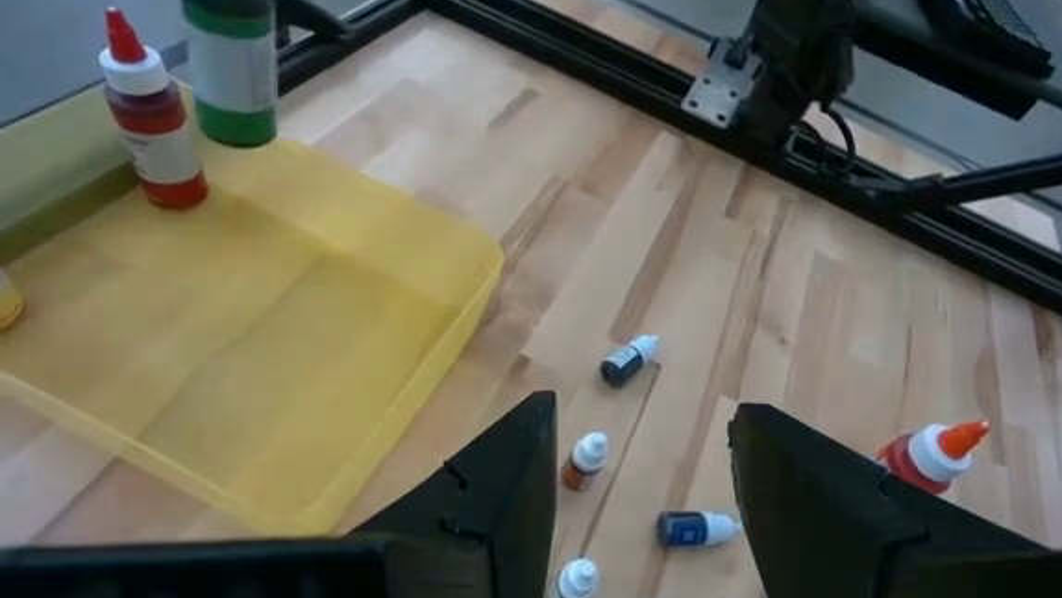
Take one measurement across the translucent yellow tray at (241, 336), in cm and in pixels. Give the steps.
Actual size ~ 19.2 cm
Edges: (151, 470), (317, 154)
Size in pixels = sqrt((317 - 151)**2 + (470 - 154)**2) = 357 px
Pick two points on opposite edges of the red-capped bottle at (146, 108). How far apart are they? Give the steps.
Actual size ~ 3.7 cm
Edges: (115, 121), (180, 95)
Size in pixels = sqrt((180 - 115)**2 + (121 - 95)**2) = 70 px
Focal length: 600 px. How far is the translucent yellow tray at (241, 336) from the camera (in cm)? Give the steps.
Distance = focal length * actual size / size in pixels = 600 * 19.2 / 357 = 32.3 cm
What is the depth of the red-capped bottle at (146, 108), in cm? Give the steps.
Distance = focal length * actual size / size in pixels = 600 * 3.7 / 70 = 31.7 cm
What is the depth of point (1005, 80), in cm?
77.3
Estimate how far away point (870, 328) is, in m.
0.492
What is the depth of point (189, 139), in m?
0.360
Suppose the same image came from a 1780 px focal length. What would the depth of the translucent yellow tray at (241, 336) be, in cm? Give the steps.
Distance = focal length * actual size / size in pixels = 1780 * 19.2 / 357 = 95.7 cm
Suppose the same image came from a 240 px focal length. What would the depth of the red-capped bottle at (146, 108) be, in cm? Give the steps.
Distance = focal length * actual size / size in pixels = 240 * 3.7 / 70 = 12.7 cm
